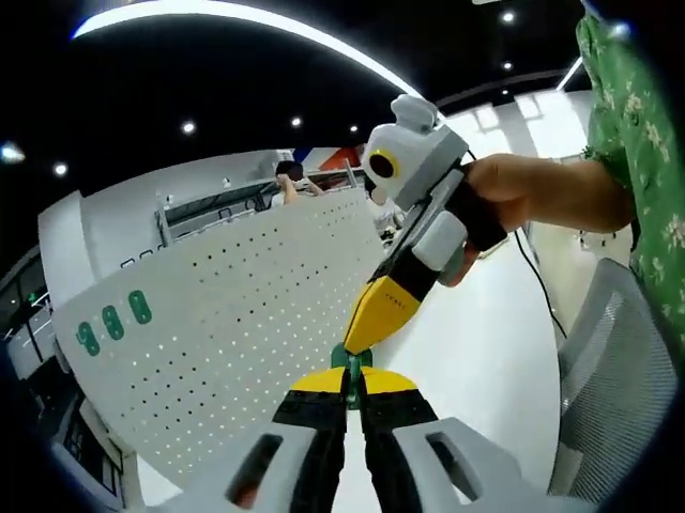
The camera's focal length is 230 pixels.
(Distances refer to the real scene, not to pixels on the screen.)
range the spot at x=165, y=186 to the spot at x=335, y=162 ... 3.37m
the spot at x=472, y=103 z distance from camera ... 3.74m
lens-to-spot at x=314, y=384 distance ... 0.08m
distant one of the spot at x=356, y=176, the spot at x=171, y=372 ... The spot at x=356, y=176
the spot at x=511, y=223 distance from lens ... 0.16m
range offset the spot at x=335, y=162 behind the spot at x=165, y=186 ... 2.48m
